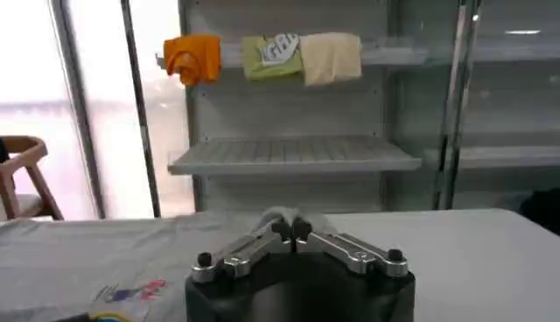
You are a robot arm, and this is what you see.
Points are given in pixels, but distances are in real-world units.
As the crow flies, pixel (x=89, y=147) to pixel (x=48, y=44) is 1.9 feet.
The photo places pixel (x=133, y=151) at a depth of 5.4 feet.
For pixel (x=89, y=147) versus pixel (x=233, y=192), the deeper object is pixel (x=89, y=147).
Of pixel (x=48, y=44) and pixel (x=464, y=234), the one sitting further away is pixel (x=48, y=44).
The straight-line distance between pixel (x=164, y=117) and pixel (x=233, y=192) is 1.9 feet.
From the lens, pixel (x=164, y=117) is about 5.2 feet away.
